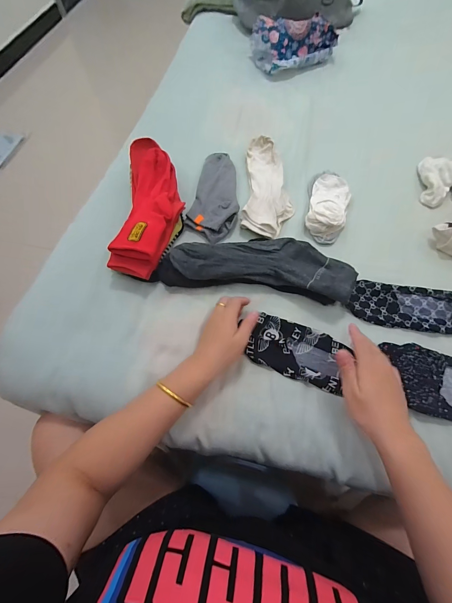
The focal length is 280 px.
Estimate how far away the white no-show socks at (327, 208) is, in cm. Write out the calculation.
Edges: (332, 172), (322, 244)
True span ≈ 14.0 cm
Span in the image = √((332 − 322)² + (244 − 172)²) = 73 px
Depth = focal length × true span / span in the image = 280 × 14.0 / 73 = 53.7 cm
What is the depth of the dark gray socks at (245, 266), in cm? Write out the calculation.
Edges: (164, 256), (357, 277)
True span ≈ 32.3 cm
Span in the image = √((357 − 164)² + (277 − 256)²) = 194 px
Depth = focal length × true span / span in the image = 280 × 32.3 / 194 = 46.6 cm
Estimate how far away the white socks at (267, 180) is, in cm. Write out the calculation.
Edges: (270, 138), (261, 236)
True span ≈ 19.8 cm
Span in the image = √((270 − 261)² + (236 − 138)²) = 98 px
Depth = focal length × true span / span in the image = 280 × 19.8 / 98 = 56.6 cm
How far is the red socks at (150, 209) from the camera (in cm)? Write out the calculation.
Edges: (153, 139), (123, 274)
True span ≈ 25.0 cm
Span in the image = √((153 − 123)² + (274 − 139)²) = 138 px
Depth = focal length × true span / span in the image = 280 × 25.0 / 138 = 50.7 cm
